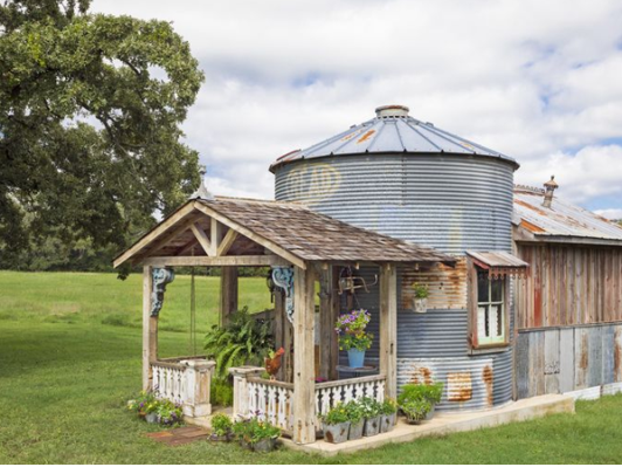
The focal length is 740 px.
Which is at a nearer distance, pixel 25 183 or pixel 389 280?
pixel 389 280

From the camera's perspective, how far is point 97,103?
1675 centimetres

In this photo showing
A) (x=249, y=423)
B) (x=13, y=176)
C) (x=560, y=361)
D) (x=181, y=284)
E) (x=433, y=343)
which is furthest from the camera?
(x=181, y=284)

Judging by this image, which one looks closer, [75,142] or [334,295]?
[334,295]

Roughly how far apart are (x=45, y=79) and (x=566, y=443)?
1318 centimetres

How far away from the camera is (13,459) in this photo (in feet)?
35.0

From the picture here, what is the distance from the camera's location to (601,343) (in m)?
17.7

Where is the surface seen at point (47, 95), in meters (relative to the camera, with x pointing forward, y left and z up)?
(16.79, 5.93, 3.11)

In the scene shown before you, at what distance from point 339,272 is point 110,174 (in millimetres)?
9216

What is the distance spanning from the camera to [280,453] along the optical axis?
10746 millimetres

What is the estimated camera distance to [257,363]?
44.9ft

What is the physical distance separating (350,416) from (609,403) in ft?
26.3

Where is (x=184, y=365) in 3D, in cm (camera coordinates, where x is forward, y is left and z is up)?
(1312, 224, -233)

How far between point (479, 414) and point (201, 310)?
2887 cm

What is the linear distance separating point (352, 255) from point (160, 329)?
23296 mm

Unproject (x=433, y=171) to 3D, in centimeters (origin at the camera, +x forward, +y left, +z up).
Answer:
(1372, -226, 114)

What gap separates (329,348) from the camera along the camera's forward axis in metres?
13.6

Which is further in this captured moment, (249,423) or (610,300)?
(610,300)

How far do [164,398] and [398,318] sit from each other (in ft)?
14.6

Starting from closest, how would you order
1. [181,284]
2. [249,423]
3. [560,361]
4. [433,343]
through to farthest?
[249,423] < [433,343] < [560,361] < [181,284]

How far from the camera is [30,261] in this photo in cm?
6797

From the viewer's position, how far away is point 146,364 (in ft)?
45.7

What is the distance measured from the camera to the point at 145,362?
13981 mm
